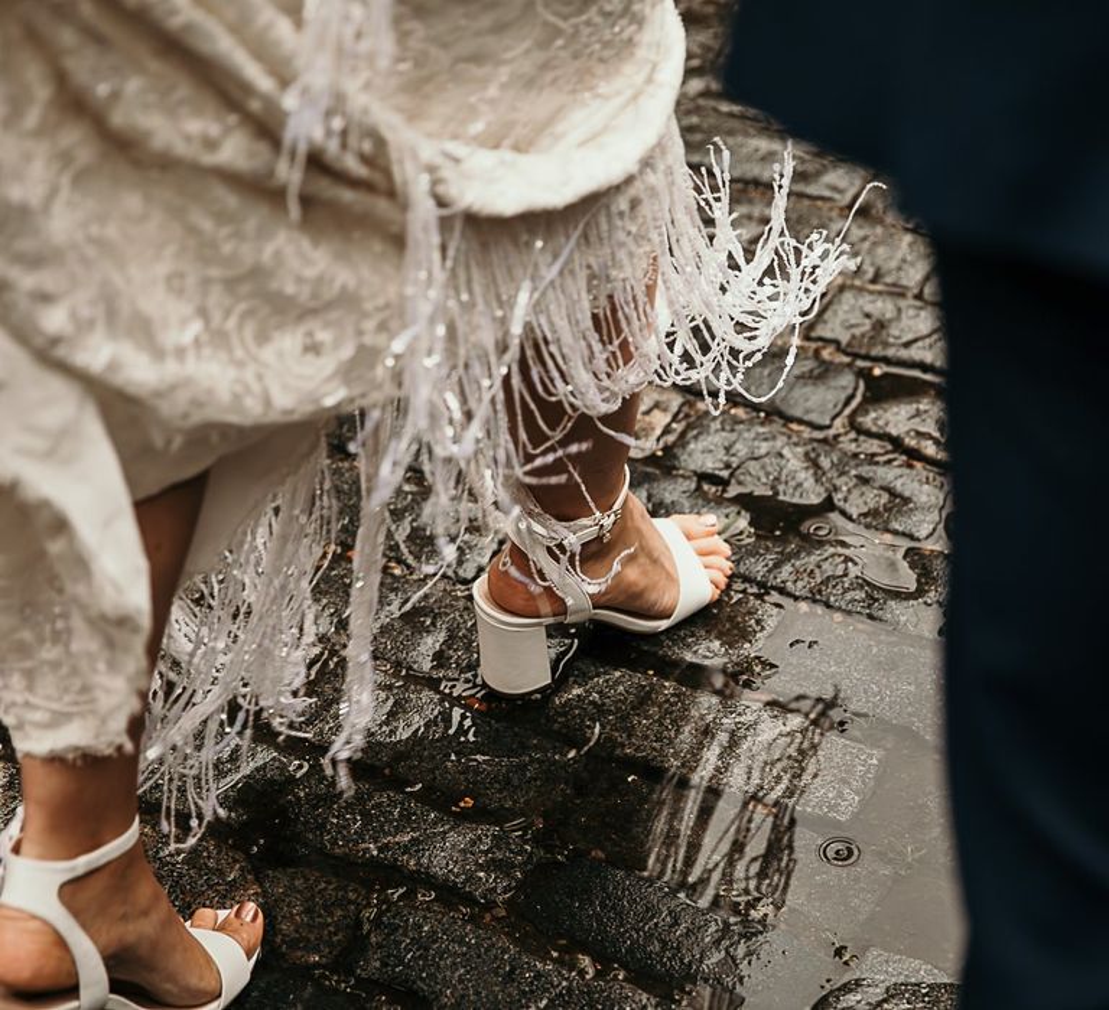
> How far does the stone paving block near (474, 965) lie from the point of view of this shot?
174.6 centimeters
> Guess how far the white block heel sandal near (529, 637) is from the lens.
196.6 centimeters
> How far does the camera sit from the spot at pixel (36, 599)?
149.5 centimeters
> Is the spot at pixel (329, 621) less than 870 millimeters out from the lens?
No
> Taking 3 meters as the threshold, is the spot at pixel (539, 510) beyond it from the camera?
No
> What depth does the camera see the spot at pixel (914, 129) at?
123.8 centimeters
